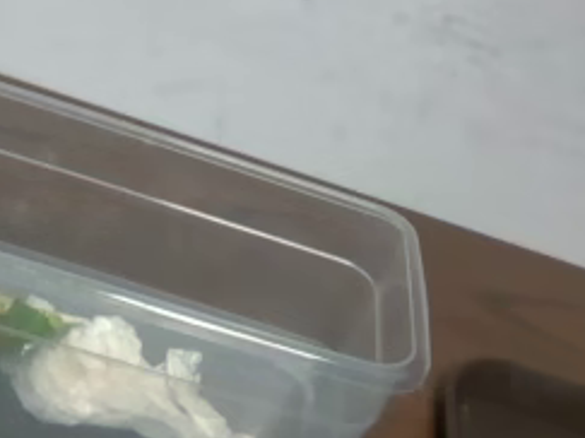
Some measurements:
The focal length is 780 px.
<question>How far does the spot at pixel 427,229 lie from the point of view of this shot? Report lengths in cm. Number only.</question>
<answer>61.9</answer>
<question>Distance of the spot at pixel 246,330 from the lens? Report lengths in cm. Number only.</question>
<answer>27.5</answer>
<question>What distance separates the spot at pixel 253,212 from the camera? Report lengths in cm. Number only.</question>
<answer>39.7</answer>
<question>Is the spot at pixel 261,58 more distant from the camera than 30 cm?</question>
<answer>yes</answer>
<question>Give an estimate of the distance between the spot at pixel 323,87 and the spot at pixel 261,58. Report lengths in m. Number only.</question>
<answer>0.052</answer>
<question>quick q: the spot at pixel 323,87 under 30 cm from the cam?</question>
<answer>no</answer>
